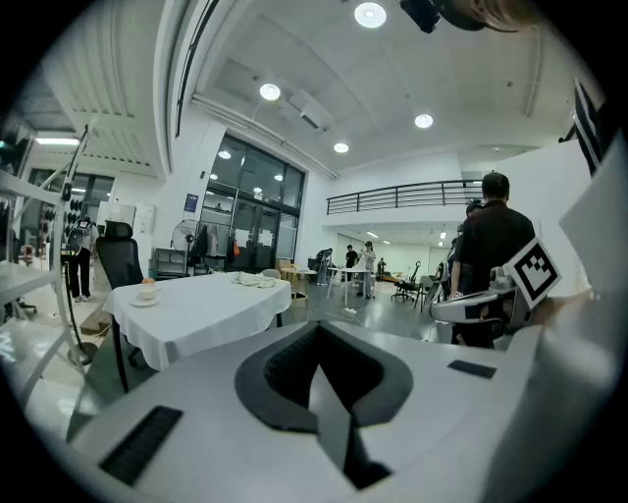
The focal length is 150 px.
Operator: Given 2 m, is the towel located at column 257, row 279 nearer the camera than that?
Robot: yes
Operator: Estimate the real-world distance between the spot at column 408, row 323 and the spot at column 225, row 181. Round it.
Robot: 5.6 m
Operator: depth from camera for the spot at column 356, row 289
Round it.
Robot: 4.3 m
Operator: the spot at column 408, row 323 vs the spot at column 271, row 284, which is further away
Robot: the spot at column 408, row 323
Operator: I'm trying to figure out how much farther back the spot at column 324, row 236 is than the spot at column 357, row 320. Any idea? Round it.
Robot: 4.2 m
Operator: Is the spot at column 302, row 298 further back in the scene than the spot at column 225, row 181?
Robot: no
